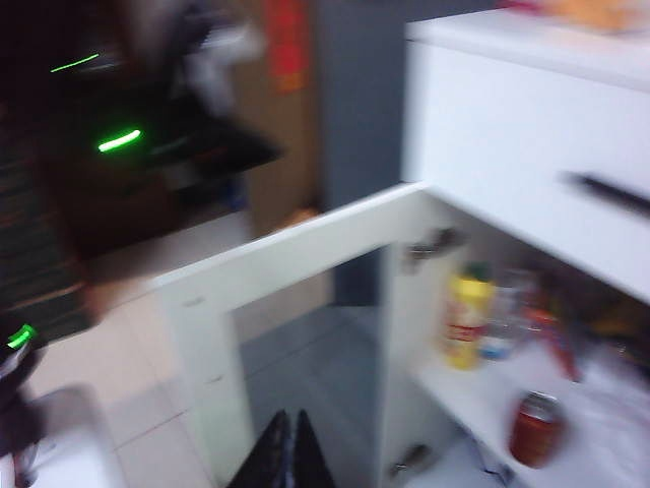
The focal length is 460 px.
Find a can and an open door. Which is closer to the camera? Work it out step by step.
Can: at (534, 427), depth ≈ 67.3 cm
Open door: at (283, 258), depth ≈ 55.1 cm
Comparison: 55.1 < 67.3
Closer to the camera: open door
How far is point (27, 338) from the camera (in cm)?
45.5
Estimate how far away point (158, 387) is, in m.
1.460
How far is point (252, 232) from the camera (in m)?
1.970
